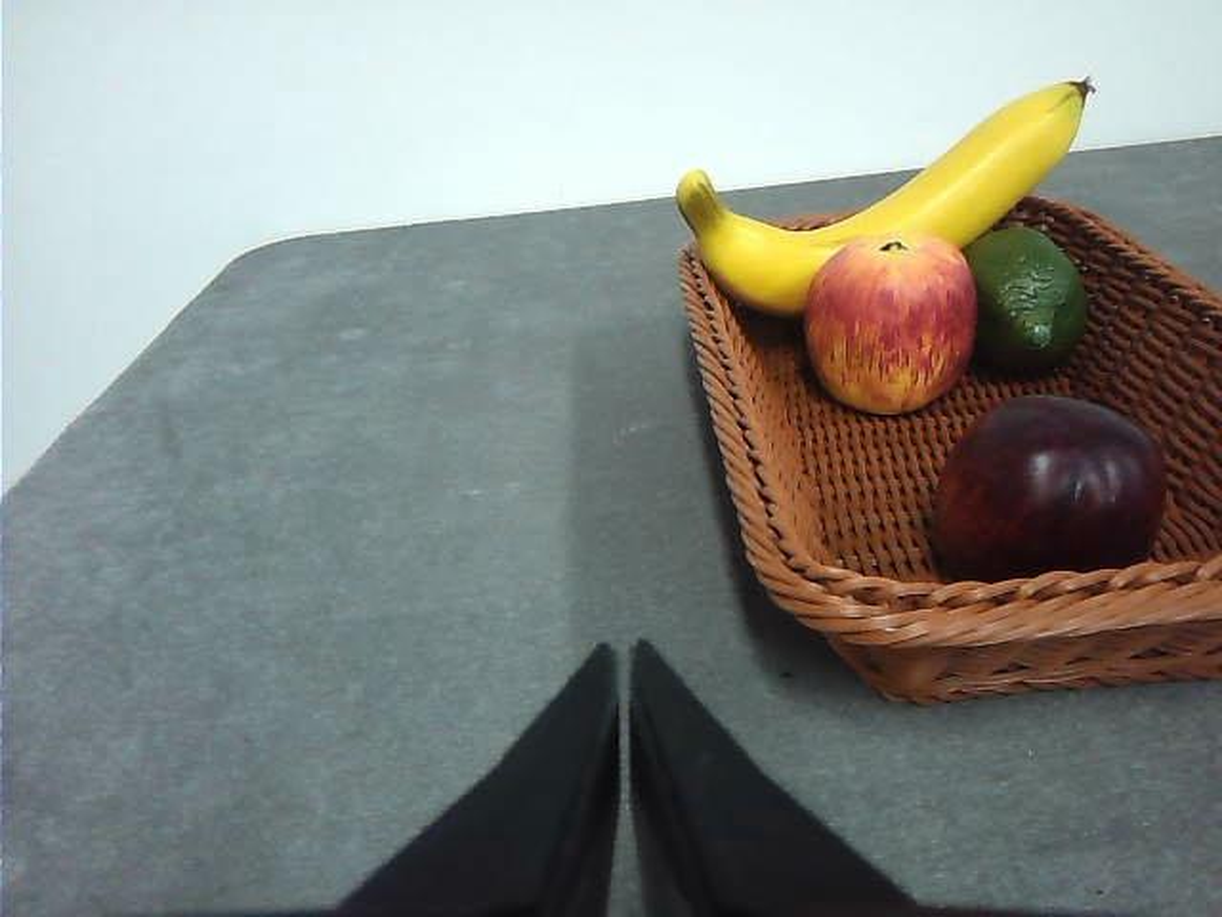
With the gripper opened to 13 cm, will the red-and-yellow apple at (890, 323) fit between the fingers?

Yep

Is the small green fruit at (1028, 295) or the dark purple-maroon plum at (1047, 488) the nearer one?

dark purple-maroon plum

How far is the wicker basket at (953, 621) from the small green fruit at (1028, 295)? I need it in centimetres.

20.5

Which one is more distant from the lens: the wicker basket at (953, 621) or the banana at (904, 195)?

banana

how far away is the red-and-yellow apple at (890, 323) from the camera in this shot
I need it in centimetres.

33.8

